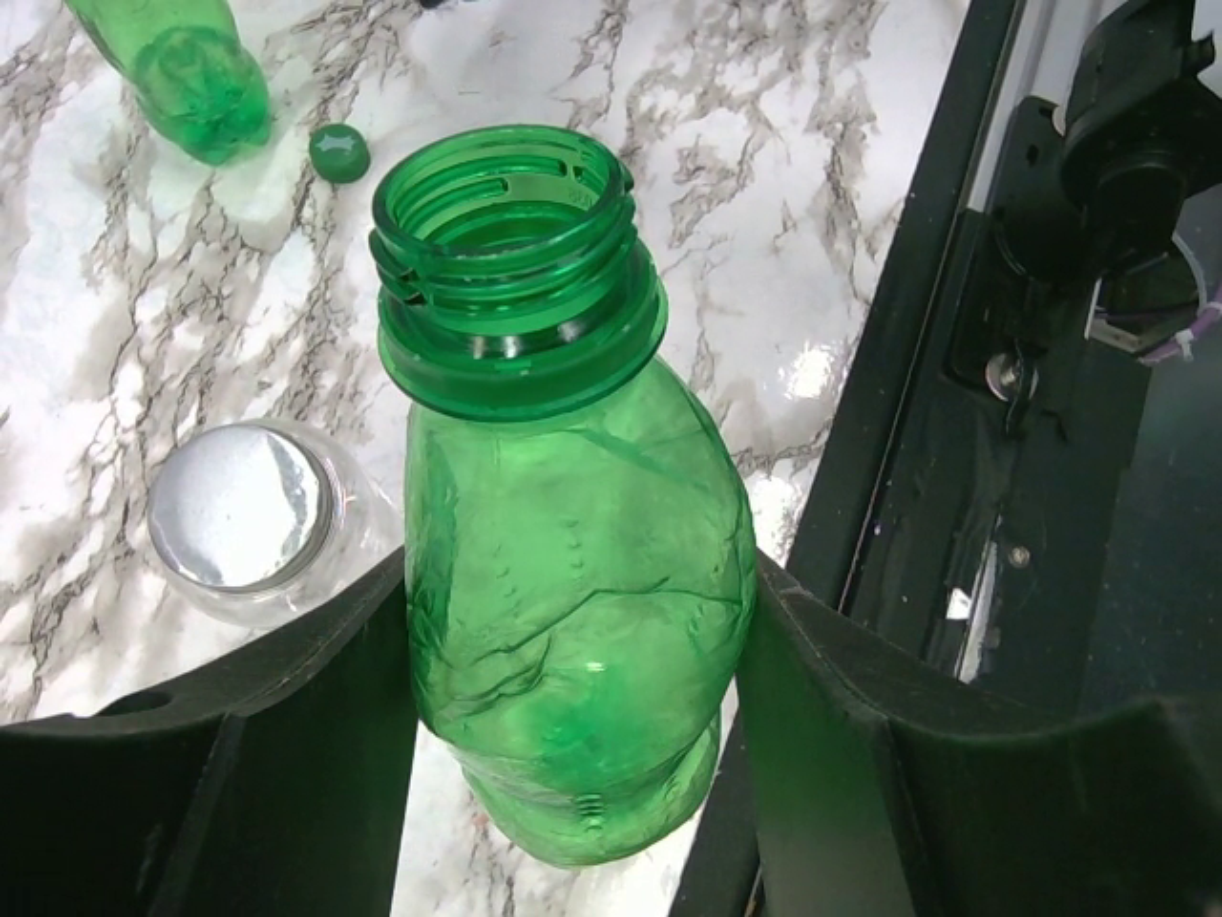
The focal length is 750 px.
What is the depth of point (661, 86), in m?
0.437
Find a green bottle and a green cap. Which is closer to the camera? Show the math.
Green bottle: at (583, 543), depth ≈ 9.8 cm
Green cap: at (337, 144), depth ≈ 39.0 cm
Depths: 9.8 < 39.0
Closer: green bottle
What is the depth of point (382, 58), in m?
0.422
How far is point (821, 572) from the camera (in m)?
0.376
